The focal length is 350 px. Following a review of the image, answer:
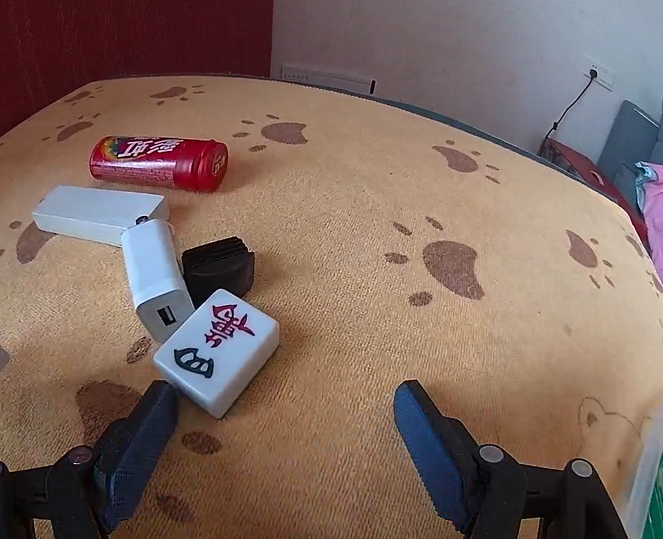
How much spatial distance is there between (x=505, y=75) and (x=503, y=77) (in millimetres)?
13

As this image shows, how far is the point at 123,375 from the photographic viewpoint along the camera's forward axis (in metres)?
0.11

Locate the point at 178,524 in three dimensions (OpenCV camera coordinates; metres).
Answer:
(-0.048, 0.083, 0.082)

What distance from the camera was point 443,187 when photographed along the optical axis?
9.32 inches

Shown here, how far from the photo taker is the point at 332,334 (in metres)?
0.14

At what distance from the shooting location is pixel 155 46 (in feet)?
1.81

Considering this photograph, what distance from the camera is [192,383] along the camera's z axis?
0.10 metres

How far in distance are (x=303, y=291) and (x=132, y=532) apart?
12.3 centimetres

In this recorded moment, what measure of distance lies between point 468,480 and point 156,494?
97 millimetres

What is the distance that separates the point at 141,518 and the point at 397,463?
0.304 feet

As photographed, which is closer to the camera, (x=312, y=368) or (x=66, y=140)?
(x=312, y=368)

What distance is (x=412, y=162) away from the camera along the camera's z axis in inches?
10.05

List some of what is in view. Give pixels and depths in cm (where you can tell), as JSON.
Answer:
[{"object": "grey bar", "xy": [99, 214], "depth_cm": 15.2}, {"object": "clear bowl", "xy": [644, 463]}, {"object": "black cap", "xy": [220, 269], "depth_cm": 13.3}, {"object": "white charger", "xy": [156, 285], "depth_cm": 11.0}, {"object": "red tube", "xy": [159, 162], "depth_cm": 17.6}, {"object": "mahjong tile", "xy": [217, 350], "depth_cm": 10.9}]

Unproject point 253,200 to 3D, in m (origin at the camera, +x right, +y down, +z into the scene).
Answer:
(-0.045, -0.041, 0.195)

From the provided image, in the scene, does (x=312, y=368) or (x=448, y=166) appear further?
(x=448, y=166)

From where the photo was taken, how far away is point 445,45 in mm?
1114

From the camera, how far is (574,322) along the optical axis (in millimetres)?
172

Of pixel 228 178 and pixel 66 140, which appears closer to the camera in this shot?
pixel 228 178
